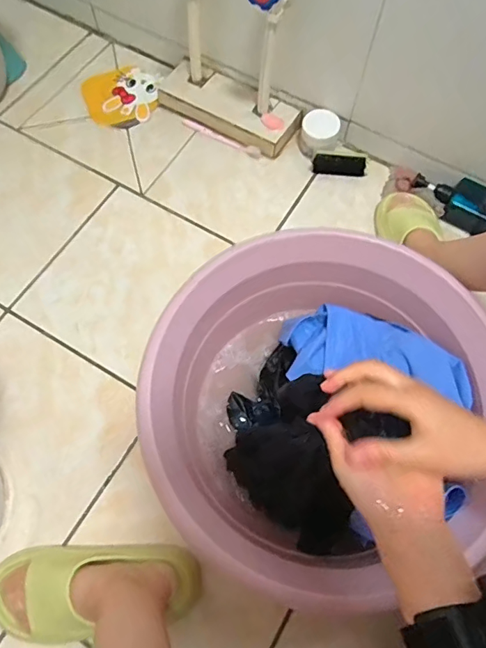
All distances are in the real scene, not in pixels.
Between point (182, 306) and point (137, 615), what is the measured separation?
0.342 m

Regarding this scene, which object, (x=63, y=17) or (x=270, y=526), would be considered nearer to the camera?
(x=270, y=526)

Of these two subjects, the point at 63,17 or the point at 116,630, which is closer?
the point at 116,630

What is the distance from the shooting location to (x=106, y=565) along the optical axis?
22.70 inches

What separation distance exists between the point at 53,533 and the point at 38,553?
0.048m

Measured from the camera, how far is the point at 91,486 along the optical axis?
0.688 metres

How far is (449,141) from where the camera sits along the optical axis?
0.864 meters

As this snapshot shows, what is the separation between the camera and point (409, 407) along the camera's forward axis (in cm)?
37.9

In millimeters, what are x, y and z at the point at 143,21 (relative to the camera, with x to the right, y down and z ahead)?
(-204, -621, 968)

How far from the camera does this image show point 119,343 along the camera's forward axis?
770 mm

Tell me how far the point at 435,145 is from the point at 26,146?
0.796 metres

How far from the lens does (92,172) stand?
0.912 meters

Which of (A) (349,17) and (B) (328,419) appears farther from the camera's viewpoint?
(A) (349,17)

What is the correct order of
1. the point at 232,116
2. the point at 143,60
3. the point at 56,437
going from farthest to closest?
the point at 143,60
the point at 232,116
the point at 56,437

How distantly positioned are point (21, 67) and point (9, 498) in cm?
88.0

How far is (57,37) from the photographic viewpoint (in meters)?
1.054

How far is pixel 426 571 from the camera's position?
0.332 m

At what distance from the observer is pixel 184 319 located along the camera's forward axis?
60.7 cm

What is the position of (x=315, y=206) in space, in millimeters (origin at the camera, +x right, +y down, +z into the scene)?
(137, -223, 892)

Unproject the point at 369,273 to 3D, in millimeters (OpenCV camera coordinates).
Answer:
(182, -72, 676)

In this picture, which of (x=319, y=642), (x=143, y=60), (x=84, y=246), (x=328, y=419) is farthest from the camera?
(x=143, y=60)

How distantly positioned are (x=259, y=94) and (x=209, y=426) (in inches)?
24.79

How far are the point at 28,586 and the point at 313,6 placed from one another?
2.994 feet
